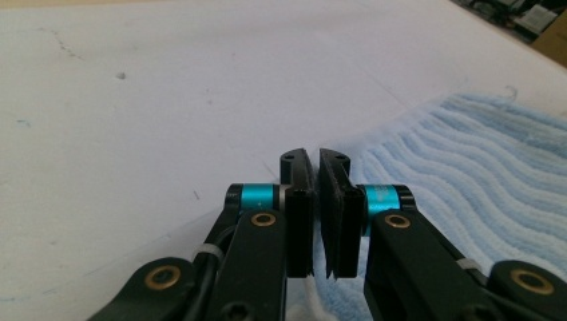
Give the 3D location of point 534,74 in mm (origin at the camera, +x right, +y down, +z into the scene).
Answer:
(320, -110, 368)

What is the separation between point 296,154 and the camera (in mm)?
103

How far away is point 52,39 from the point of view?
19.3cm

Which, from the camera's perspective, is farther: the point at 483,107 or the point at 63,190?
the point at 483,107

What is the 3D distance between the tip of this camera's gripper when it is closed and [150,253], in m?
0.074

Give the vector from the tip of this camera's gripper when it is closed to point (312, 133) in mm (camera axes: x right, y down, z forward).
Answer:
(10, -26, 82)

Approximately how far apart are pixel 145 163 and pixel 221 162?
3.9cm

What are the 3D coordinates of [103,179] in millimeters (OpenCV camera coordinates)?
(-86, 9, 139)

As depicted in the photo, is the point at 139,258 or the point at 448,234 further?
the point at 448,234

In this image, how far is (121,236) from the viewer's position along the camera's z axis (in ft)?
0.409

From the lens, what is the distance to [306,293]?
0.110m

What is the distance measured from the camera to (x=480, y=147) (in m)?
0.226

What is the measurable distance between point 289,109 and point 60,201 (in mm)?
140

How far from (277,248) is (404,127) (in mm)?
195

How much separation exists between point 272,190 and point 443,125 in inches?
8.28

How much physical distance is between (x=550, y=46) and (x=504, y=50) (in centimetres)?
266.8

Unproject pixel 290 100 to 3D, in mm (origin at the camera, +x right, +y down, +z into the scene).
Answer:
(5, -43, 212)

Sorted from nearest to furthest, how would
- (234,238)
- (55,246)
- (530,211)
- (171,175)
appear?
(234,238), (55,246), (171,175), (530,211)

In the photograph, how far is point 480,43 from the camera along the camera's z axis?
0.395m

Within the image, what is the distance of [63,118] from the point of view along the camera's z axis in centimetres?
15.5

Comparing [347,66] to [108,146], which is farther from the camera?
[347,66]

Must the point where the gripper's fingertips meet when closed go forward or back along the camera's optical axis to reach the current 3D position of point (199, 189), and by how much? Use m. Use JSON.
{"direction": "forward", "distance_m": 0.035}

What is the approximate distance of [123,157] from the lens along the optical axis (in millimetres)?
149

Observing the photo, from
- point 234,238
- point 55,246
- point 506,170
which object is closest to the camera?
point 234,238

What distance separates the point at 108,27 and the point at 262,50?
11.7cm

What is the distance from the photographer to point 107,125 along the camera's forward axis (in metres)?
0.160

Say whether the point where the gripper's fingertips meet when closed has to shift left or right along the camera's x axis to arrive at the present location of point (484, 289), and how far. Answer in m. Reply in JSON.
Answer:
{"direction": "right", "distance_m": 0.028}
